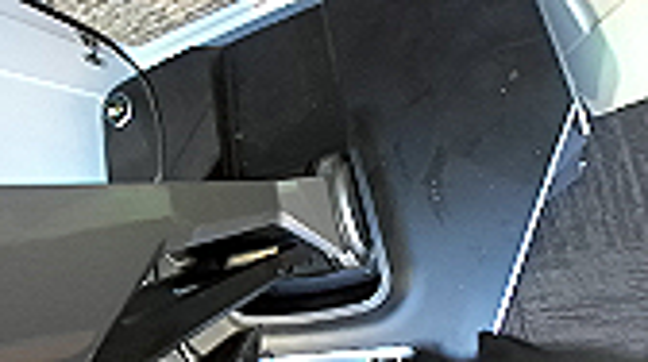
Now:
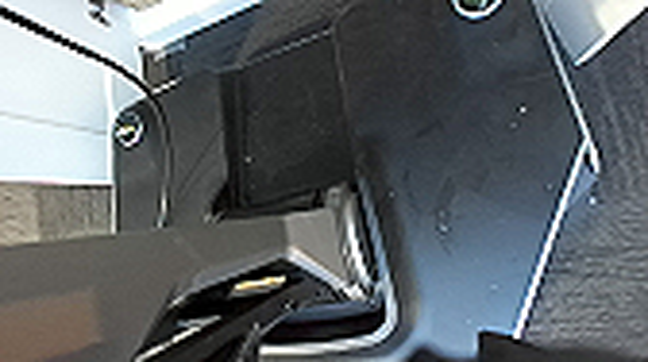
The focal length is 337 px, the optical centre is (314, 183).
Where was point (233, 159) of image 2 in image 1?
[225, 138]
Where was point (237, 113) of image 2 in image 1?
[227, 90]
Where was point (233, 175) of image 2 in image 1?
[225, 153]
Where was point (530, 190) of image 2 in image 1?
[520, 155]
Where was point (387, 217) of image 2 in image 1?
[379, 186]
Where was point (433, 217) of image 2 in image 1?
[426, 186]
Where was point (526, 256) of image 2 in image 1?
[515, 221]
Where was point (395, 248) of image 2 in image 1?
[387, 217]
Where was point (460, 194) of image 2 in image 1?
[451, 162]
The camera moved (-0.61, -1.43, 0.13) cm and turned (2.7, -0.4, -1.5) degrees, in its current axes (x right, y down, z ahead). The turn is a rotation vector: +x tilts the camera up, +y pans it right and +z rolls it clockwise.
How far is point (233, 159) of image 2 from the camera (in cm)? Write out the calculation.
In image 1: (225, 138)
Lens distortion: small
Without the rotation = (225, 138) rotated by (-2.7, 0.4, 1.5) degrees = (229, 152)
Parallax in y = 152 − 159 = -7 px, too small to triangulate
Depth by eye ≈ 50.2 cm
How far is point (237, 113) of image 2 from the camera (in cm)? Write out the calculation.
In image 1: (227, 90)
Lens distortion: small
Without the rotation = (227, 90) rotated by (-2.7, 0.4, 1.5) degrees = (233, 105)
Parallax in y = 105 − 113 = -8 px, too small to triangulate
Depth by eye ≈ 53.5 cm
